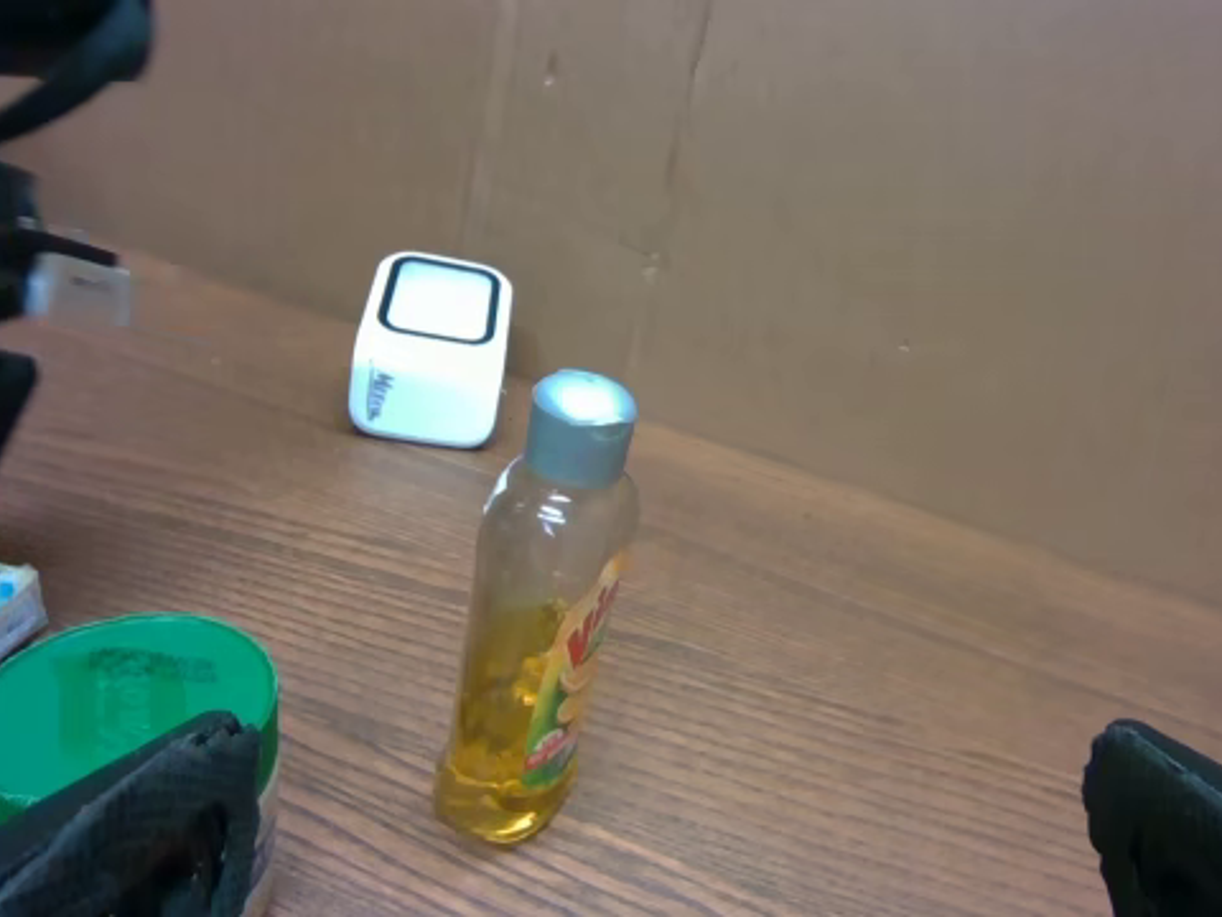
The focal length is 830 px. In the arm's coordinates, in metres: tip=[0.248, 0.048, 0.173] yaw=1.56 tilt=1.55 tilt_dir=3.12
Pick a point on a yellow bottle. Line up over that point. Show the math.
Yellow bottle: at (561, 508)
Going straight down, the gripper lands: below the image
Error right in the image ≈ -0.026 m
Error up in the image ≈ 0.139 m
Image right, in the arm's axes = (cos(yaw), sin(yaw)) = (cos(1.56), sin(1.56)) = (0.011, 1.000)
Image up, in the arm's axes = (-sin(yaw), cos(yaw)) = (-1.000, 0.011)
Move = error right * image right + error up * image up = -0.026 * (0.011, 1.000) + 0.139 * (-1.000, 0.011) = (-0.139, -0.024) m
New position = tip + move = (0.248, 0.048) + (-0.139, -0.024) = (0.109, 0.024) m
Length of the move = sqrt((-0.139)^2 + (-0.024)^2) = 0.141 m
Lined up before the move (within 0.02 m)? 0.141 >= 0.02, so no
